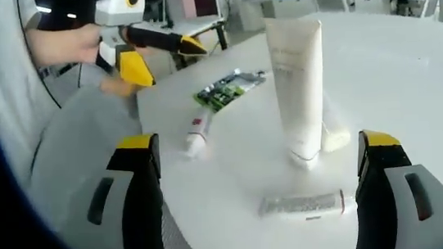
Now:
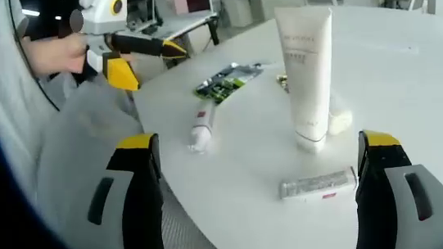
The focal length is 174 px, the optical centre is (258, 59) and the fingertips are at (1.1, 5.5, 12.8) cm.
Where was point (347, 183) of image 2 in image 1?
[334, 207]
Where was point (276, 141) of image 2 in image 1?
[269, 154]
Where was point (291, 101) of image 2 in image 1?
[282, 116]
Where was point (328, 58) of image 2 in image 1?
[319, 73]
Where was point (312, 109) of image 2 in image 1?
[301, 127]
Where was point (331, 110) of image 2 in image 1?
[327, 127]
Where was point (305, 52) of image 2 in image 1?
[293, 67]
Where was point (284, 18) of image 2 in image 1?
[272, 31]
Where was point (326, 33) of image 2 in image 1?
[315, 47]
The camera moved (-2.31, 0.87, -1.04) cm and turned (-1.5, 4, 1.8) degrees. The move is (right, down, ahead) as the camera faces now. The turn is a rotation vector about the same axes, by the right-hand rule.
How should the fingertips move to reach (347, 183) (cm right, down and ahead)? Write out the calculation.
Match in image 1: (334, 207)
Lens distortion: too large to triangulate
Estimated depth ≈ 12.8 cm
Right of the camera ≈ 9.3 cm
Down from the camera ≈ 12.9 cm
From the fingertips = (right, down, depth) − fingertips = (9.3, 12.9, 12.8) − (1.1, 5.5, 12.8) = (8.2, 7.4, 0.0) cm
Between the fingers? no
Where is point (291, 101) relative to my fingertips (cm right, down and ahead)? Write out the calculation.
Match in image 1: (282, 116)
Lens distortion: small
Without the rotation = (282, 116) rotated by (1.5, -4, -1.8) degrees = (271, 110)
Shift in x = 271 − 291 = -20 px
Pixels from centre = 271 − 258 = 13 px
Depth = (focal length × move right − pixels from centre × move ahead) / shift = (174 × (-2.31) − 13 × (-1.04)) / (-20) = (-401.94 − (-13.52)) / (-20) = -388.42 / (-20) = 19.4 cm
Right of the camera ≈ 3.8 cm
Down from the camera ≈ 4.9 cm
From the fingertips = (right, down, depth) − fingertips = (3.8, 4.9, 19.4) − (1.1, 5.5, 12.8) = (2.7, -0.6, 6.6) cm
Between the fingers? no
